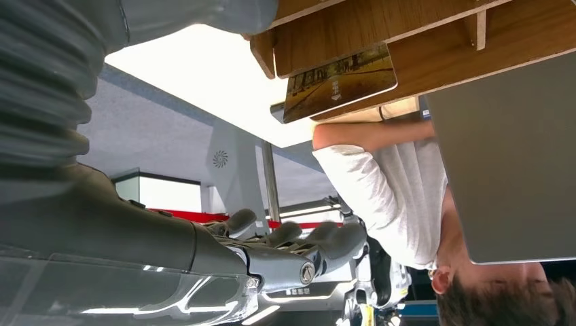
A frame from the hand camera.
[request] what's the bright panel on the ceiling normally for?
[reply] It's normally used to light up the room.
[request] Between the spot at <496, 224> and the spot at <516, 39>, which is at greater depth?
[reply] The spot at <496, 224>
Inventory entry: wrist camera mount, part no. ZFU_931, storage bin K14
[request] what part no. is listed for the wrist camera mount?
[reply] The part no. listed is ZFU_931.
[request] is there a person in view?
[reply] Yes, there's a person with dark hair in view.
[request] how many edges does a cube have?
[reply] 12 edges
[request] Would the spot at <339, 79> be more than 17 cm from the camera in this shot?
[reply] No
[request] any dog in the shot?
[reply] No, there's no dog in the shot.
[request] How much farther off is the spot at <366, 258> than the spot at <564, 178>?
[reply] Around 142 cm
